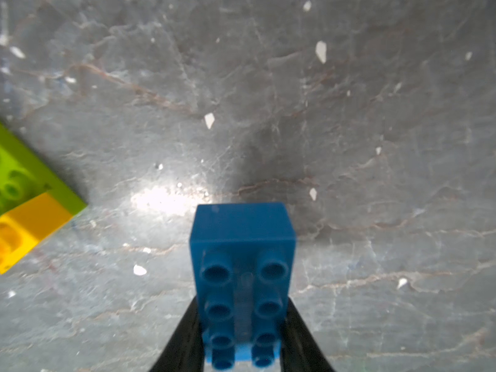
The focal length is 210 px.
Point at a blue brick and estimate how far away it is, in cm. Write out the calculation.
Pixel: (243, 236)
Edge pixels: (196, 287), (288, 285)
Span in the image = √((288 - 196)² + (287 - 285)²) = 92 px
True span ≈ 2.9 cm
Distance = focal length × true span / span in the image = 210 × 2.9 / 92 = 6.6 cm
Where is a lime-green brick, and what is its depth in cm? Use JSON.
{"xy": [3, 172], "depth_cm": 9.5}
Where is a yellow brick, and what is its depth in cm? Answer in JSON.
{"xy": [30, 222], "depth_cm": 8.8}
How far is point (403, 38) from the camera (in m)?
0.08
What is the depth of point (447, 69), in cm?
8.0
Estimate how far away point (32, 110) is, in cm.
9.3
